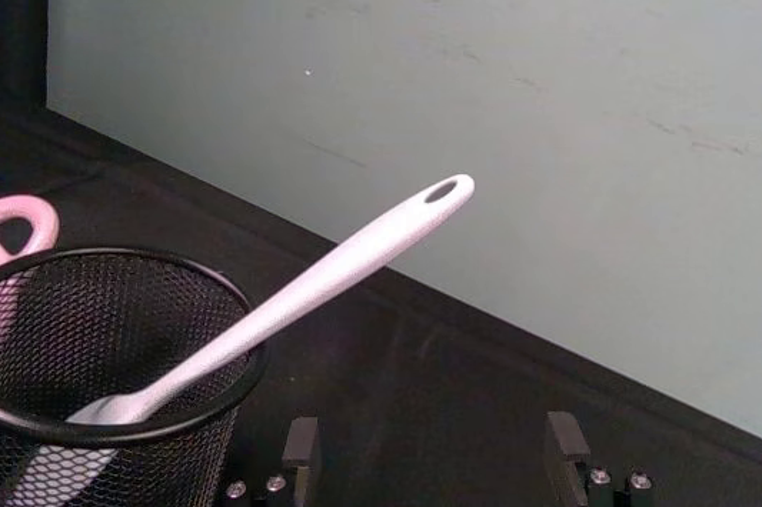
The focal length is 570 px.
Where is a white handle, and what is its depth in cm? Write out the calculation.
Position in the image: (405, 224)
Opposite edges: (293, 281), (312, 309)
Span in the image = √((312 - 293)² + (309 - 281)²) = 34 px
Actual span ≈ 1.1 cm
Distance = focal length · actual span / span in the image = 570 · 1.1 / 34 = 18.4 cm
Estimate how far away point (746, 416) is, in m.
0.731
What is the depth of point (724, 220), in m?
0.651
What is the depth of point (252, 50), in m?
0.751
